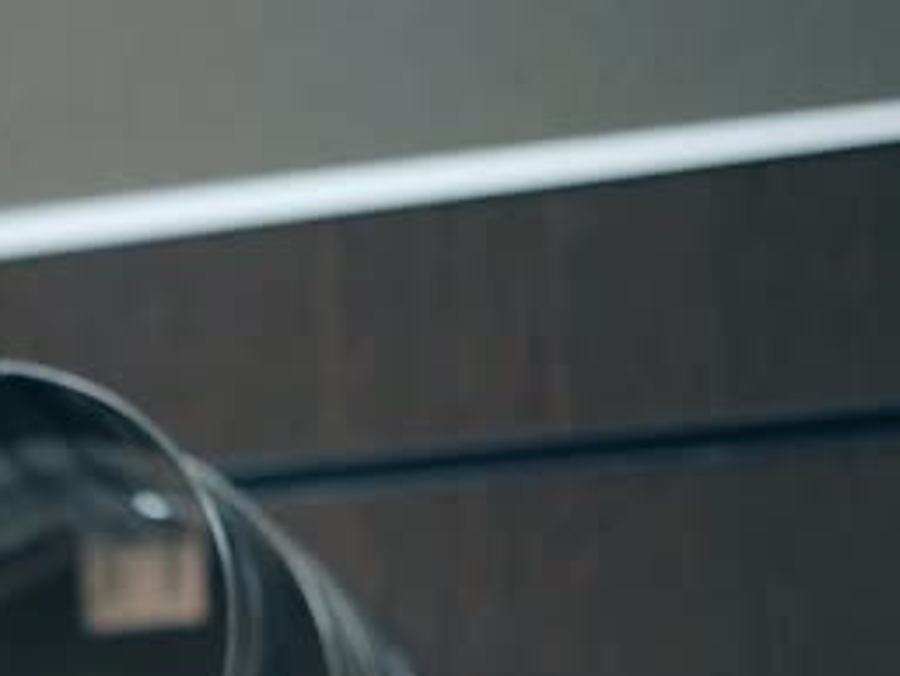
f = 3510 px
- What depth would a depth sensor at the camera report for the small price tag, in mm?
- About 1032 mm
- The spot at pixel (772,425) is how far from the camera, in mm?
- About 983 mm
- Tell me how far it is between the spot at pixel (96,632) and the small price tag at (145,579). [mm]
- About 22 mm
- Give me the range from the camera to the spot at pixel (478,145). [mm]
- About 1018 mm
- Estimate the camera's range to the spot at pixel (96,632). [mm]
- About 1040 mm
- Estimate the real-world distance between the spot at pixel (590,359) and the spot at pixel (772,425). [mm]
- About 54 mm
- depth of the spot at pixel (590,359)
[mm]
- About 996 mm
